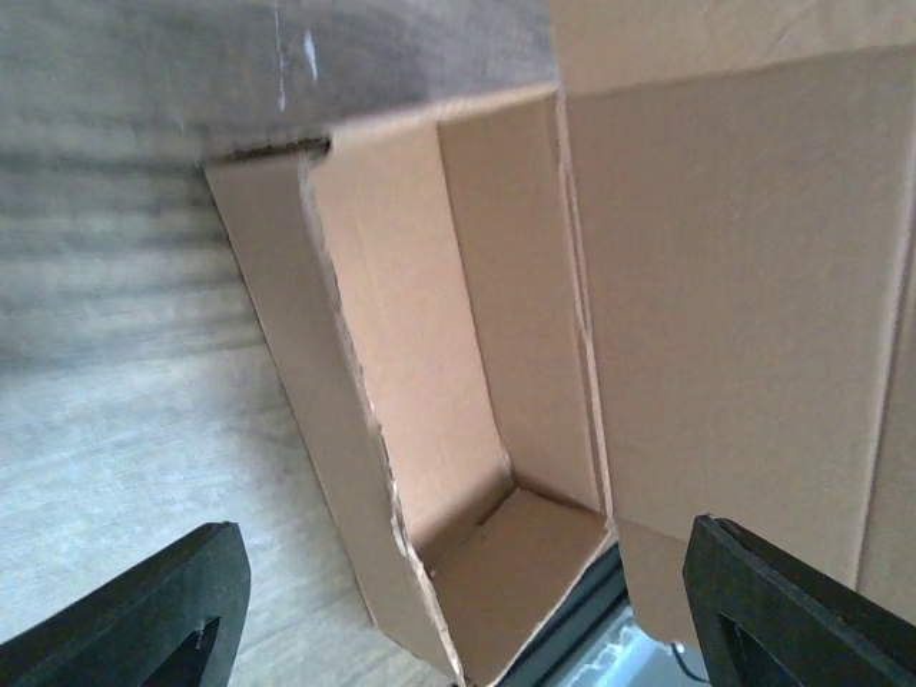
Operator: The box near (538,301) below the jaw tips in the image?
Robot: No.
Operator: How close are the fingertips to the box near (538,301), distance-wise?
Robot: Looks like 125 millimeters.
